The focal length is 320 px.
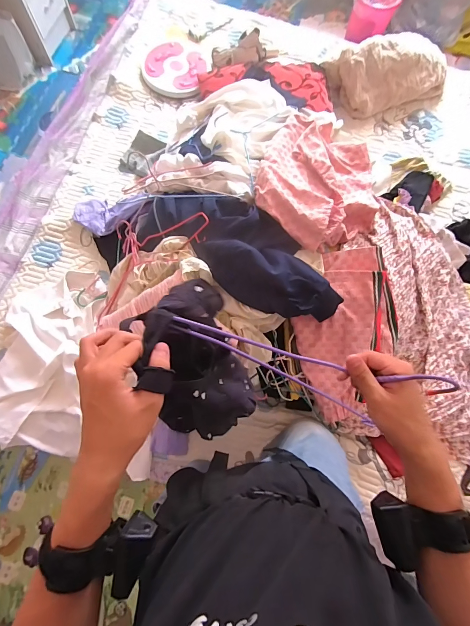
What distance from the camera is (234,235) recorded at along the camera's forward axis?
73.7cm

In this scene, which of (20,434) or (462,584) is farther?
(20,434)

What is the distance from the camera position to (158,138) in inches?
44.48

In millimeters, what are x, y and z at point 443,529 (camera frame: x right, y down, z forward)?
(210, 218, 328)

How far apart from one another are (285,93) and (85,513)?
1.20 m

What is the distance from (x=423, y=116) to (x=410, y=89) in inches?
4.47

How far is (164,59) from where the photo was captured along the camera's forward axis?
1.22 m

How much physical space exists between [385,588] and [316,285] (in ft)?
1.79

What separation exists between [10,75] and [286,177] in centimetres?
168.5

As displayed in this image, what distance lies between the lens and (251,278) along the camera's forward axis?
27.86 inches

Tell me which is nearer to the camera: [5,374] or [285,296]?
[285,296]

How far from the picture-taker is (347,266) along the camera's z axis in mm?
823

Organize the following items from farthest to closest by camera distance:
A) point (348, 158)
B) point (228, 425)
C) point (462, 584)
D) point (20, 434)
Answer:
point (348, 158), point (20, 434), point (228, 425), point (462, 584)

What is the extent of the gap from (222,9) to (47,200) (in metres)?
1.08

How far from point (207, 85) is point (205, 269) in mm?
823

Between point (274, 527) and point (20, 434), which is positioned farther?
point (20, 434)

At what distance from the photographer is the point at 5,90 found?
5.467 feet

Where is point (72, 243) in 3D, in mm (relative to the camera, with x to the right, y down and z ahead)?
(-504, -217, 1008)

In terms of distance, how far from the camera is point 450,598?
1.028 ft

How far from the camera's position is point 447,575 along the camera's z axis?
0.32 metres

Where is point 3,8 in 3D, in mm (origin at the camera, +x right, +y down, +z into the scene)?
(-1092, -1438, 1532)

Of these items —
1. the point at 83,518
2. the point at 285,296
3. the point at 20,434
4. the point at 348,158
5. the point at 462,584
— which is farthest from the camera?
the point at 348,158

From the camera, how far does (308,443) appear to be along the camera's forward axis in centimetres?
65.6
